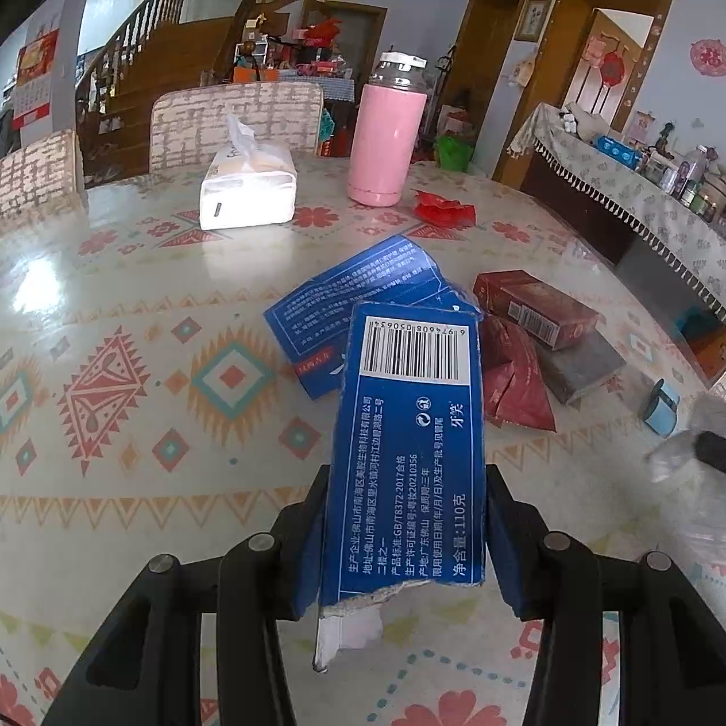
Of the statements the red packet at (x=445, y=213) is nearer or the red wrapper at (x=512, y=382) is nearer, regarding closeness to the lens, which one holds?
The red wrapper is nearer
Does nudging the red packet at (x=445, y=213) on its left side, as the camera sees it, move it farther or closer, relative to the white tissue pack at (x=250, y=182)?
Farther
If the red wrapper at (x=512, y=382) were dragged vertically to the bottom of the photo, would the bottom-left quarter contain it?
No
